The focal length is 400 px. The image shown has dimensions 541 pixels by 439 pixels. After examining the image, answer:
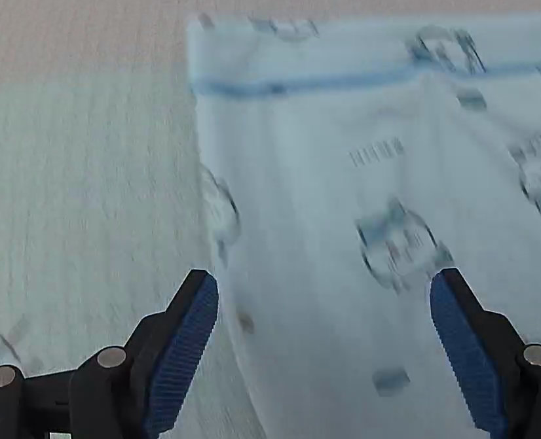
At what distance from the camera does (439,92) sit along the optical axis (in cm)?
19.1

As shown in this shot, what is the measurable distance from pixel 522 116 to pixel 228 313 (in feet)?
0.62

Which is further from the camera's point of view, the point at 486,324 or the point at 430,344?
the point at 430,344

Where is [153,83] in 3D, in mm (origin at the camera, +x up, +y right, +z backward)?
(68, -61, -193)

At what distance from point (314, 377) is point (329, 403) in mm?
14

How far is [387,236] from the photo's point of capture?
177 mm

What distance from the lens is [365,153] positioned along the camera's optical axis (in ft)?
0.61

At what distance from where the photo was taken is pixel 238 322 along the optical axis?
0.560 feet

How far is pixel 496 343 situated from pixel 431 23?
0.635 feet

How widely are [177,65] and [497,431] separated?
202 millimetres

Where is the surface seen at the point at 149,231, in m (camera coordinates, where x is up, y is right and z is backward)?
(-0.006, -0.055, -0.179)

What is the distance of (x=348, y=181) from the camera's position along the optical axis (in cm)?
18.2

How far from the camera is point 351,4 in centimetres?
20.2

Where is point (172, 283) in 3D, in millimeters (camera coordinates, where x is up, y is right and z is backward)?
(-29, -43, -174)

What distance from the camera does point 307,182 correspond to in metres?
0.18

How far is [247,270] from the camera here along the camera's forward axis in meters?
0.17

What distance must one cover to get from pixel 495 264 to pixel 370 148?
0.277ft

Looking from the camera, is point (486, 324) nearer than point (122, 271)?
Yes

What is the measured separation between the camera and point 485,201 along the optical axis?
18.0 centimetres

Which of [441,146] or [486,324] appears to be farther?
[441,146]

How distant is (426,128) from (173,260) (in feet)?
0.45
